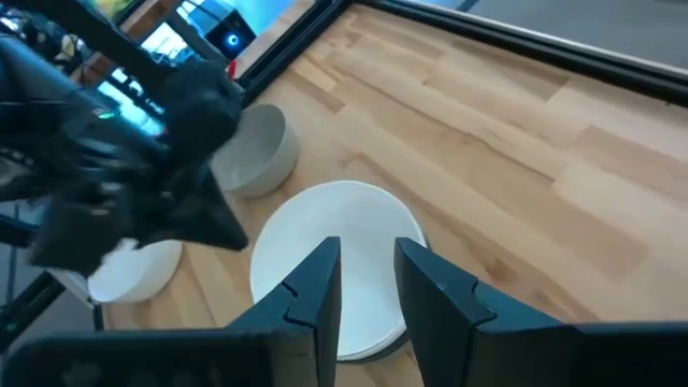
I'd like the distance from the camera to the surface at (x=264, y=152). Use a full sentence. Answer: The range from the camera to the surface at (x=264, y=152) is 59.7cm.
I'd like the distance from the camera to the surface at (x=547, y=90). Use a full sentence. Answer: The range from the camera to the surface at (x=547, y=90) is 41.5cm.
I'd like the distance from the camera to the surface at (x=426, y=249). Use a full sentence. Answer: The range from the camera to the surface at (x=426, y=249) is 9.5cm.
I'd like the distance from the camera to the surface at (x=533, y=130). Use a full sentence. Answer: The range from the camera to the surface at (x=533, y=130) is 40.0cm.
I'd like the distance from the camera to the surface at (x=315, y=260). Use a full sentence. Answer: The range from the camera to the surface at (x=315, y=260) is 8.6cm.
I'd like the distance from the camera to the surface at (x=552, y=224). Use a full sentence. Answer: The range from the camera to the surface at (x=552, y=224) is 34.4cm.
